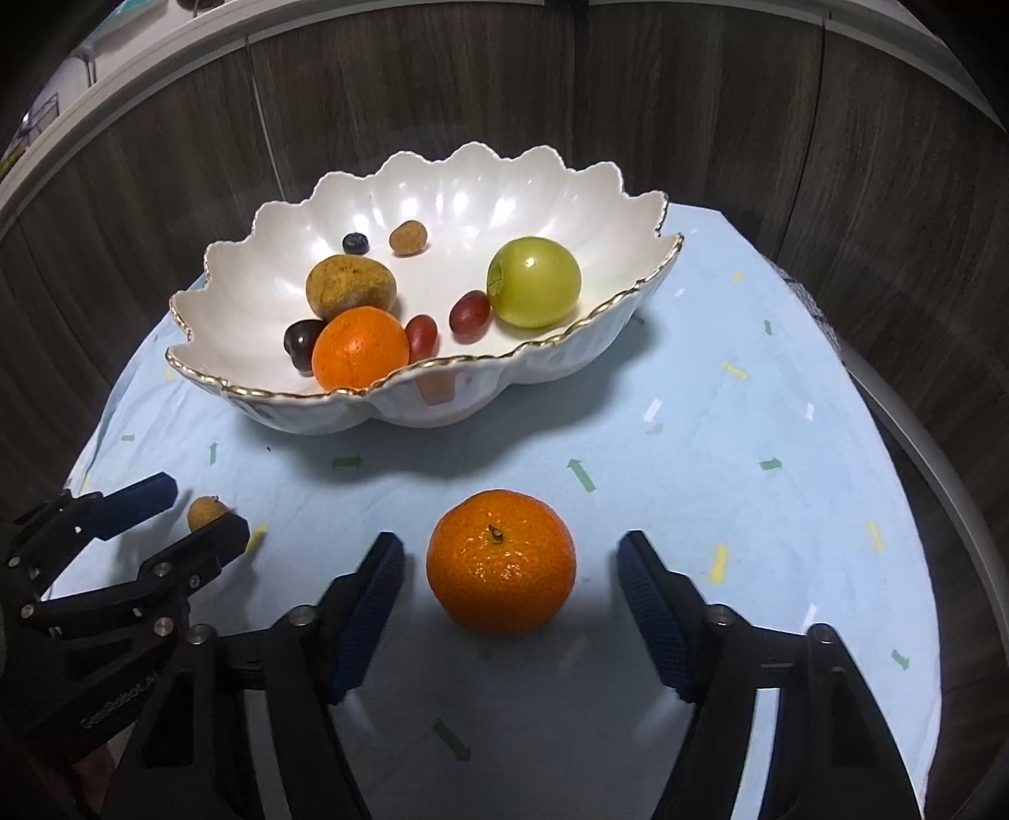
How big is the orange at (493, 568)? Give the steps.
Actual span: about 4.3 cm
Edge pixels: (441, 604), (563, 522)
Span in the image = sqrt((563 - 441)^2 + (604 - 522)^2) = 147 px
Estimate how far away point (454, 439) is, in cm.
16.7
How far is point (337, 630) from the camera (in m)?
0.070
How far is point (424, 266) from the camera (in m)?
0.246
